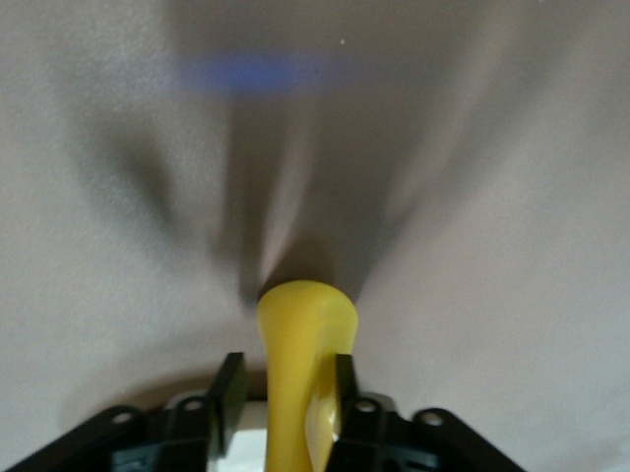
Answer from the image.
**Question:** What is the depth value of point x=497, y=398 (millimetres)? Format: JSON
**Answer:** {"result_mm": 308}

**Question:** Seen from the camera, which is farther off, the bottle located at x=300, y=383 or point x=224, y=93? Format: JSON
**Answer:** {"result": "bottle located at x=300, y=383"}

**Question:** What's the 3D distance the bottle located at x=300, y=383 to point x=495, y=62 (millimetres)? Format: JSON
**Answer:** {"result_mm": 128}

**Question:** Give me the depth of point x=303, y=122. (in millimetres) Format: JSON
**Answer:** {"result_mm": 119}

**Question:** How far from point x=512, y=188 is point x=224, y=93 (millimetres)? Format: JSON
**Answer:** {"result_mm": 117}

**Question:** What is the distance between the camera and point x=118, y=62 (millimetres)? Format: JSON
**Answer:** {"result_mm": 98}

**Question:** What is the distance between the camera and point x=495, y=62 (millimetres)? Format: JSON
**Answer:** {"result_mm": 117}

